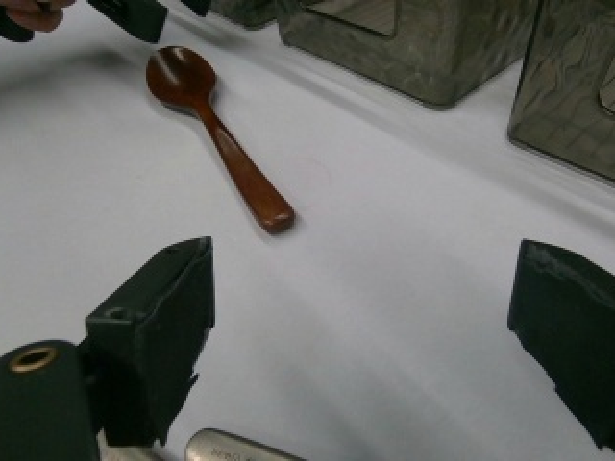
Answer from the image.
Q1. Checking: how far is the spoon located at (221, 135) from my camera right now? Use a full sentence.
A1. The spoon located at (221, 135) is at a depth of 22.8 centimeters.

Q2. I need to know which is nearer the camera, the point at (571, 388) or the point at (10, 335). Use a full sentence.
A2. Checking the point at (571, 388) against the point at (10, 335), the one with less depth is the point at (571, 388).

Q3. how far the point at (433, 241) from the point at (544, 91)
Use a full sentence.
A3. In the real scene, the point at (433, 241) and the point at (544, 91) are separated by 8.2 centimeters, point to point.

Q4. How far does the spoon located at (221, 135) sit from the point at (89, 98)? Use a full sentence.
A4. The distance of the point at (89, 98) from the spoon located at (221, 135) is about 12.8 centimeters.

Q5. Please give distance of the point at (10, 335) from the point at (125, 48). Use a full sentence.
A5. The point at (10, 335) and the point at (125, 48) are 25.9 centimeters apart.

Q6. In this picture, how far from the camera is the point at (83, 189)? Use a full sentence.
A6. Measured from the camera, the point at (83, 189) is 22.3 centimeters away.

